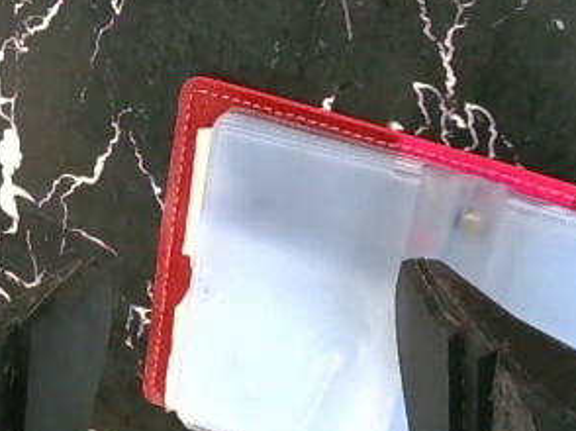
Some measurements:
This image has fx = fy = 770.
(1) Could you check which is nearer to the camera, the surface at (30,414) or the surface at (445,194)?
Options: the surface at (30,414) | the surface at (445,194)
Solution: the surface at (30,414)
(2) When you look at this photo, can you tell me which of the two, the surface at (410,349) or the surface at (304,296), is positioned farther away from the camera that took it?
Options: the surface at (304,296) | the surface at (410,349)
Solution: the surface at (304,296)
(3) I want to know how far the surface at (304,89) is from the camera.
Options: 0.193 meters | 0.388 meters | 0.096 meters
Solution: 0.193 meters
(4) depth from camera for the surface at (310,194)
Options: 0.338 meters | 0.197 meters
Solution: 0.197 meters
